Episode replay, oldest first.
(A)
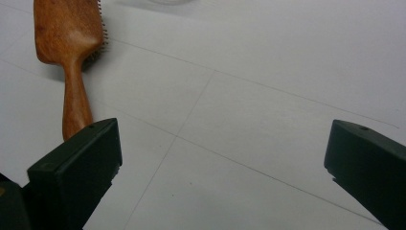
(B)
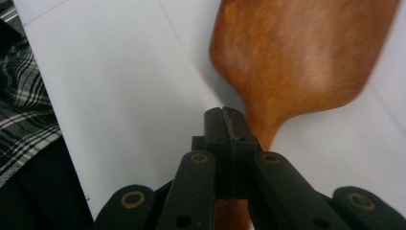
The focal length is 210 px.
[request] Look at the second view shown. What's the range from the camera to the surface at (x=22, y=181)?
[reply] Its depth is about 15.2 centimetres.
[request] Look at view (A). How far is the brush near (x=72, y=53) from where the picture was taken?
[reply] Somewhere near 23.7 centimetres.
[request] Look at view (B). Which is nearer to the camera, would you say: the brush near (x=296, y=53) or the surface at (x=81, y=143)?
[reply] The brush near (x=296, y=53) is closer to the camera.
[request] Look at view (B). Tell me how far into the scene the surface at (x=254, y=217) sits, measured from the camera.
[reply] It's about 7.2 centimetres away.
